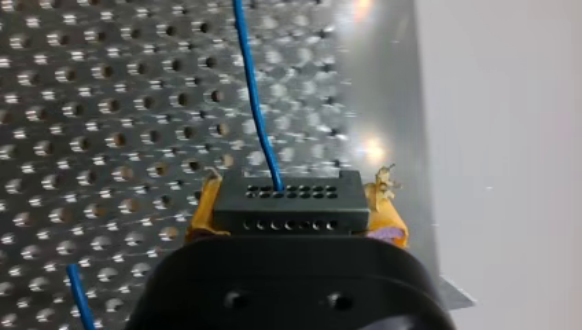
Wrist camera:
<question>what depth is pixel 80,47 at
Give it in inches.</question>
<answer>approx. 9.5 in</answer>
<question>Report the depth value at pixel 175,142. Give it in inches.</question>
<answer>approx. 10.1 in</answer>
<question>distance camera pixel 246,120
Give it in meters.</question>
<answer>approx. 0.261 m</answer>
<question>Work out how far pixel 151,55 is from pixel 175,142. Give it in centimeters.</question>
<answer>approx. 5.3 cm</answer>
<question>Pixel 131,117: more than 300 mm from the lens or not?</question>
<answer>no</answer>
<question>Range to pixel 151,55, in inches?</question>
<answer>approx. 9.8 in</answer>
